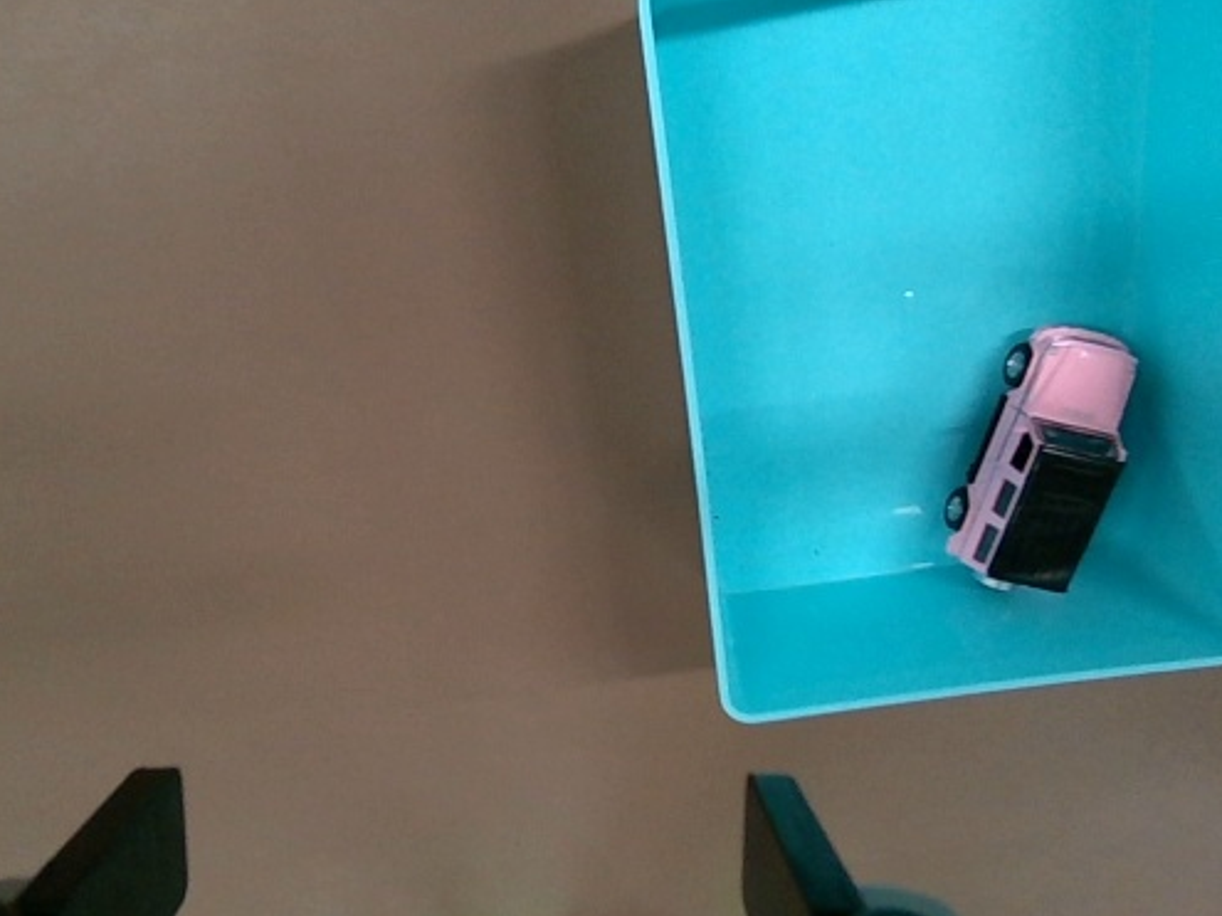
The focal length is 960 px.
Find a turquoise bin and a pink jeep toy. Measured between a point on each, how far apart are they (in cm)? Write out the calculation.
Turquoise bin: at (961, 124), depth ~ 41.5 cm
Pink jeep toy: at (1050, 462), depth ~ 40.7 cm
Offset in the image plane ~ 15.2 cm
Depth offset = 41.5 - 40.7 = 0.8 cm
Total distance = sqrt(offset in the image plane**2 + depth offset**2) = sqrt(15.2**2 + 0.8**2) = 15.2 cm
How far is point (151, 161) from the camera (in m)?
0.431
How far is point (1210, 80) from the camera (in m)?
0.360
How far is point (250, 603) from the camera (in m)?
0.506
